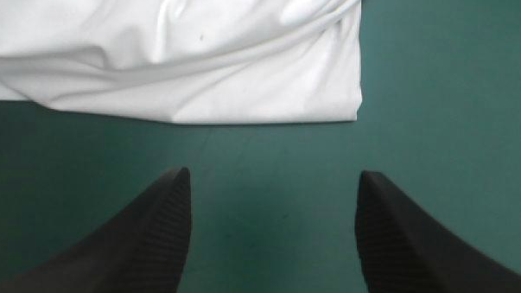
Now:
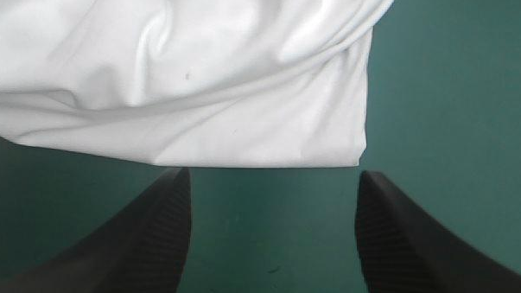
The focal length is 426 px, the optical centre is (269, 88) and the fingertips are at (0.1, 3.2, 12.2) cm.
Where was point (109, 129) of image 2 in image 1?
[132, 92]
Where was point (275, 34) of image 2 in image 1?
[276, 2]
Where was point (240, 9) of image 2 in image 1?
out of view
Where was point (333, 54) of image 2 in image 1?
[328, 24]
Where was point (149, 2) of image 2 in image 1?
out of view
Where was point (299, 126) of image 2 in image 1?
[301, 85]
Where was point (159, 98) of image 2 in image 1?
[177, 56]
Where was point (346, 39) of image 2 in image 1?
[338, 7]
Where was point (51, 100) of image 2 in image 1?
[81, 64]
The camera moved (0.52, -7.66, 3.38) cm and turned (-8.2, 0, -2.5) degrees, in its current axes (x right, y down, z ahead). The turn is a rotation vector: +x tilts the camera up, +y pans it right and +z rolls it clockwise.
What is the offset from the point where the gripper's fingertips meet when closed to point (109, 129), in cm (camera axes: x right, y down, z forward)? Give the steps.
Match in image 1: (132, 92)
Lens distortion: small
Corrected for the turn = (132, 92) rotated by (8.2, 0, 2.5) degrees = (132, 25)
Parallax in y = 25 − 129 = -104 px
Pixels from centre = 25 − 88 = -63 px
Depth = (focal length × move down − pixels from centre × move ahead) / parallax = (426 × (-7.66) − (-63) × 3.38) / (-104) = (-3263.16 − (-212.94)) / (-104) = -3050.22 / (-104) = 29.3 cm
Right of the camera = (x − centre x) × depth / focal length = (109 − 269) × 29.3 / 426 = -11.0 cm
Down from the camera = (y − centre y) × depth / focal length = (129 − 88) × 29.3 / 426 = 2.8 cm
Offset = (right, down, depth) − fingertips = (-11.0, 2.8, 29.3) − (0.1, 3.2, 12.2) = (-11.1, -0.4, 17.1) cm
Between the fingers? no
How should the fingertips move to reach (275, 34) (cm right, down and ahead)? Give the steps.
Match in image 1: (276, 2)
Lens distortion: small
Corrected for the turn = (276, 2) rotated by (8.2, 0, 2.5) degrees = (282, -63)
Parallax in y = -63 − 34 = -97 px
Pixels from centre = -63 − 88 = -151 px
Depth = (focal length × move down − pixels from centre × move ahead) / parallax = (426 × (-7.66) − (-151) × 3.38) / (-97) = (-3263.16 − (-510.38)) / (-97) = -2752.78 / (-97) = 28.4 cm
Right of the camera = (x − centre x) × depth / focal length = (275 − 269) × 28.4 / 426 = 0.4 cm
Down from the camera = (y − centre y) × depth / focal length = (34 − 88) × 28.4 / 426 = -3.6 cm
Offset = (right, down, depth) − fingertips = (0.4, -3.6, 28.4) − (0.1, 3.2, 12.2) = (0.3, -6.8, 16.2) cm
Between the fingers? no
